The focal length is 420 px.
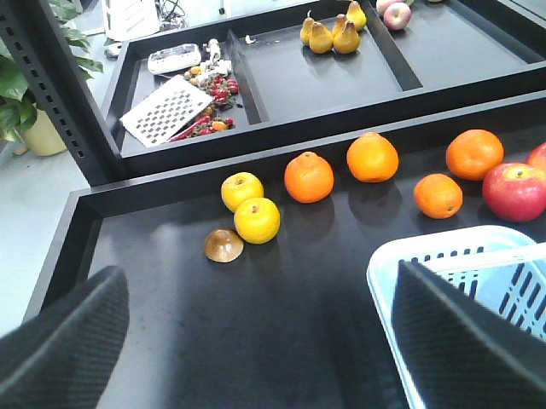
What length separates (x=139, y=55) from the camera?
4.730 ft

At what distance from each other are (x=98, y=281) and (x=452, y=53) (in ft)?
4.053

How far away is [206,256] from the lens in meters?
0.746

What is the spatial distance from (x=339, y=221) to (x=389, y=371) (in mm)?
271

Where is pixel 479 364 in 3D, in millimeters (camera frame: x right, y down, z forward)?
(41, 33, 81)

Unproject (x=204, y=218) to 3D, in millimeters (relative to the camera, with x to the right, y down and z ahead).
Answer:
(-115, 61, 822)

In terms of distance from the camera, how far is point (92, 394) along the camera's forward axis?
98mm

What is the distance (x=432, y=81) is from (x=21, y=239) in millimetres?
1742

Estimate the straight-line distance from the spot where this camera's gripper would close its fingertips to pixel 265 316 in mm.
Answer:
542

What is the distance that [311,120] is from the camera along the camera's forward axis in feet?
2.982

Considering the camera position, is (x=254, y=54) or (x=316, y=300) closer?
(x=316, y=300)

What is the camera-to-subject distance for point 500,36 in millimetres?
1165

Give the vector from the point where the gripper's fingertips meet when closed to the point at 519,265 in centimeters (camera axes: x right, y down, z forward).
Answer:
(30.2, 6.2, 38.4)

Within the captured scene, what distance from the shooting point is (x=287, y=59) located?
1287mm

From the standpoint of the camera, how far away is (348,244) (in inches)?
28.08

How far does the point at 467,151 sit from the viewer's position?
28.91 inches

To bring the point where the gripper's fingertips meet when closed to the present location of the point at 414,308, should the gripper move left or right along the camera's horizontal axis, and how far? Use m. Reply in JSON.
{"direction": "right", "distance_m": 0.038}

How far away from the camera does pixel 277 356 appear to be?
58.7 centimetres

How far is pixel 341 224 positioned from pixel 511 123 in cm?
41.7

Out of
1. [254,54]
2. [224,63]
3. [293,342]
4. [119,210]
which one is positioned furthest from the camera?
[254,54]

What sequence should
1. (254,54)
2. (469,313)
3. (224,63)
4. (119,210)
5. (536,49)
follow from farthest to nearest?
(254,54) → (224,63) → (536,49) → (119,210) → (469,313)

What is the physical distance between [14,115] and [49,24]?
157.3cm

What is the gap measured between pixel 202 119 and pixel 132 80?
1.376ft

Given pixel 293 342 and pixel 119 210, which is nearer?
pixel 293 342

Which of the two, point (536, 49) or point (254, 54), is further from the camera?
point (254, 54)

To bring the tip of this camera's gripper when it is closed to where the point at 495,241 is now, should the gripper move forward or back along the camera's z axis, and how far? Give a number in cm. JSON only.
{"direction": "forward", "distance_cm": 38.4}

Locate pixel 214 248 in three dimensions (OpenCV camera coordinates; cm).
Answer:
(-8.4, 10.6, 73.3)
